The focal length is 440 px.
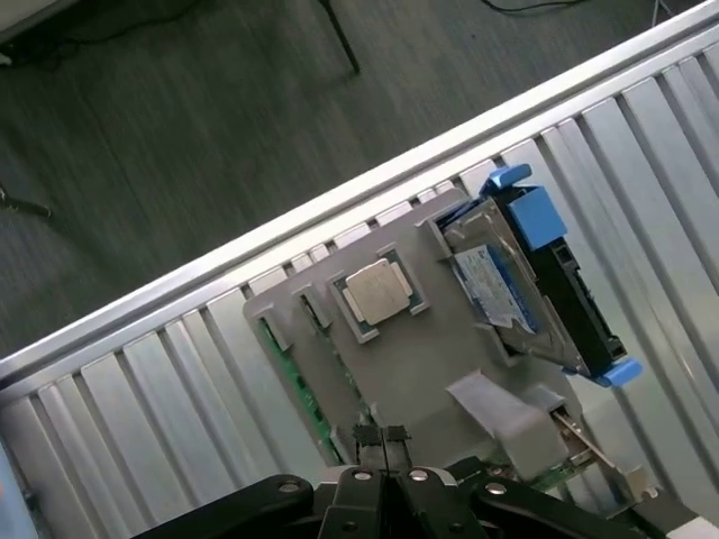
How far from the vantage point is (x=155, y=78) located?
1241mm

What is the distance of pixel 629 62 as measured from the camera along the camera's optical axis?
383 mm

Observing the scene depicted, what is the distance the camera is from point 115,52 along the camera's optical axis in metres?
1.247

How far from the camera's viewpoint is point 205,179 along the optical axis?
1.223 m

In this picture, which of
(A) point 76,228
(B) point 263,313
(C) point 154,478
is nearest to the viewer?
(B) point 263,313

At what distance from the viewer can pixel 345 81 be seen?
49.13 inches

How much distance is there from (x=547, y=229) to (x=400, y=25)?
125.9 centimetres

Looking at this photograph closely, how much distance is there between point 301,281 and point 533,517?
11.42 inches

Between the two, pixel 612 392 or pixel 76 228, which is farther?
pixel 76 228

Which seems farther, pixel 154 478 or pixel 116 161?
pixel 116 161

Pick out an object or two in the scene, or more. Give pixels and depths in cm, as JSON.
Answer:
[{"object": "hard drive", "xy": [506, 285], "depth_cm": 26.0}, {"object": "processor chip", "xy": [381, 295], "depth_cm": 35.0}, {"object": "ram", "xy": [302, 387], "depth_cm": 34.8}]

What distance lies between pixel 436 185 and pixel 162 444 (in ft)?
1.036

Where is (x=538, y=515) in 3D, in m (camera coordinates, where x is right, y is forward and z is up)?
(0.037, 0.090, -0.049)

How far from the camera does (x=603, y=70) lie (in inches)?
14.92

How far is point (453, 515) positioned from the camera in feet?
0.286

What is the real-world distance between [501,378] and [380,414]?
0.343 ft

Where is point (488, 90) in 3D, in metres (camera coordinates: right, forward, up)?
(0.370, 1.257, 0.527)

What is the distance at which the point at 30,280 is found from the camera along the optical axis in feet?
3.931
